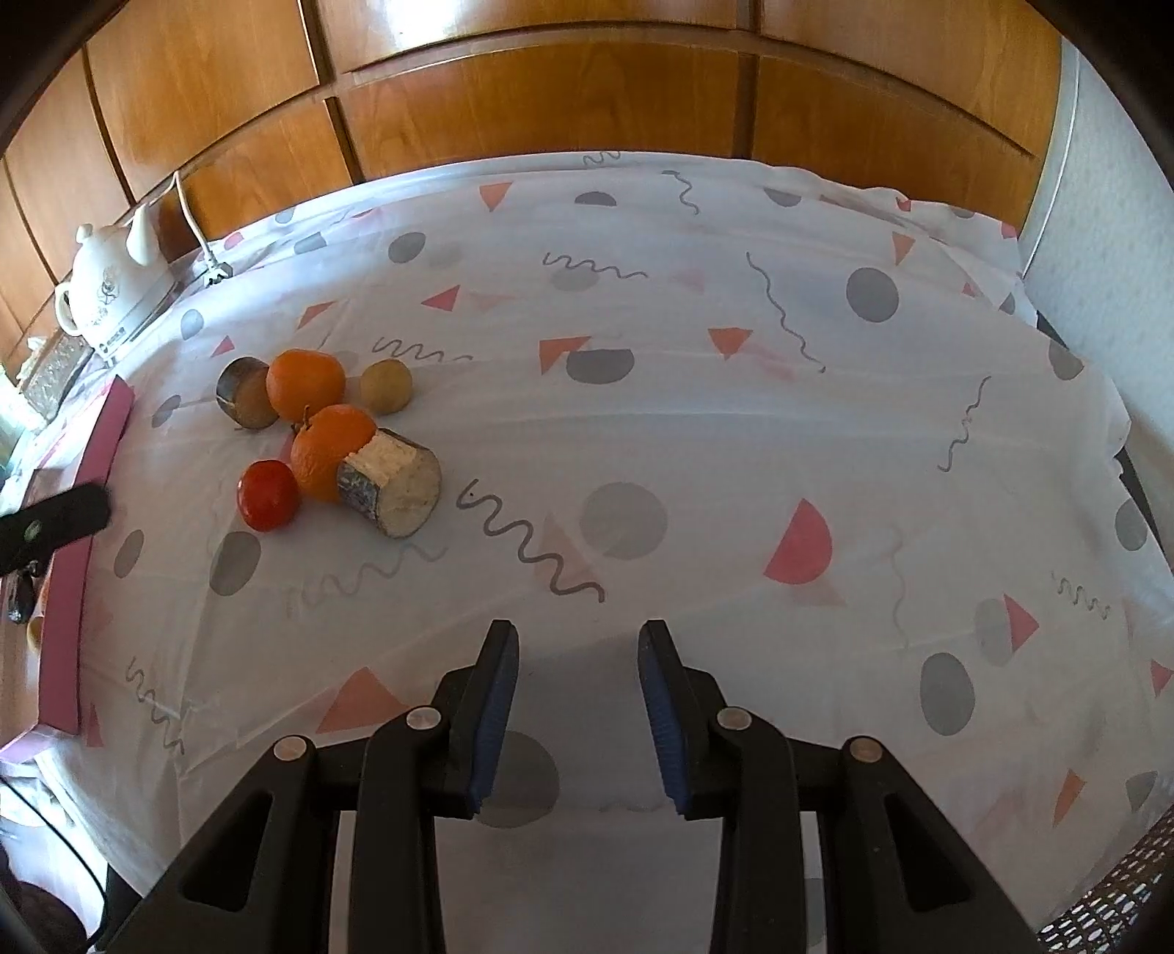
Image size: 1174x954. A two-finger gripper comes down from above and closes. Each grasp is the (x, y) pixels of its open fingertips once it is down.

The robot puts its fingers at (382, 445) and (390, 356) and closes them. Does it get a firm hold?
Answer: No

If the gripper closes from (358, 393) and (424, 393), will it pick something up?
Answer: Yes

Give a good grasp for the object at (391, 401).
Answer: [[346, 418], [434, 371]]

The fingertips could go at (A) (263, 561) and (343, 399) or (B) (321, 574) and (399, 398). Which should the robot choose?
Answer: B

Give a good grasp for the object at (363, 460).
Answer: [[327, 538], [407, 423]]

